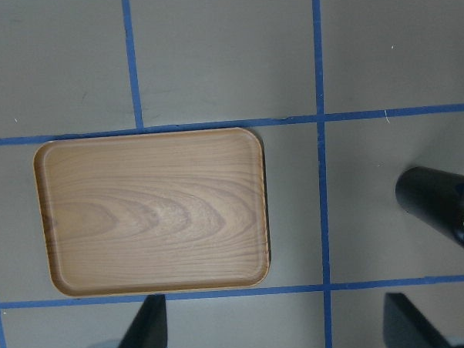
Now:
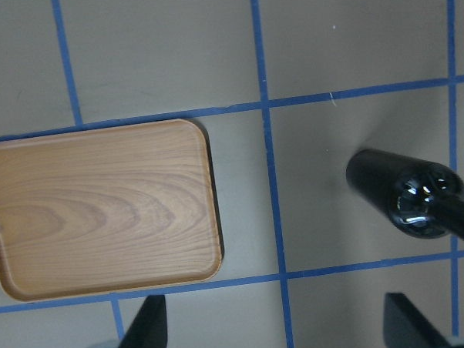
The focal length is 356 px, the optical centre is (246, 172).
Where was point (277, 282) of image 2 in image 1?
[321, 292]
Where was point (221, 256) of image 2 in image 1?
[268, 264]
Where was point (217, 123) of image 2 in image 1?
[273, 133]
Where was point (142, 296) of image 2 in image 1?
[187, 298]
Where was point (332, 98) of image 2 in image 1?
[386, 115]
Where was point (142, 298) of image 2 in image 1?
[187, 300]
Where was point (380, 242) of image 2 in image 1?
[424, 258]
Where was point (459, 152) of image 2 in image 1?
out of view
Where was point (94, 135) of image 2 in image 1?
[154, 138]
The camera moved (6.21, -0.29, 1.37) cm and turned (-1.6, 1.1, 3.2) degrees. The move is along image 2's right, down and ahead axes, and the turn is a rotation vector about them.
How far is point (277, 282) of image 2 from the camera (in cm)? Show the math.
In image 1: (321, 292)
Lens distortion: small
Without the rotation = (321, 292) rotated by (1.6, -1.1, -3.2) degrees = (319, 276)
Disparity in x = 319 - 277 = 42 px
Pixels from centre = 319 - 246 = 73 px
Depth = (focal length * move right - pixels from centre * move ahead) / disparity = (356 * 6.21 - 73 * 1.37) / 42 = (2210.76 - 100.01) / 42 = 2110.75 / 42 = 50.3 cm
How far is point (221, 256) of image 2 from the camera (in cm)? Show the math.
In image 1: (268, 264)
Lens distortion: small
Without the rotation = (268, 264) rotated by (1.6, -1.1, -3.2) degrees = (266, 252)
Disparity in x = 266 - 221 = 45 px
Pixels from centre = 266 - 246 = 20 px
Depth = (focal length * move right - pixels from centre * move ahead) / disparity = (356 * 6.21 - 20 * 1.37) / 45 = (2210.76 - 27.4) / 45 = 2183.36 / 45 = 48.5 cm
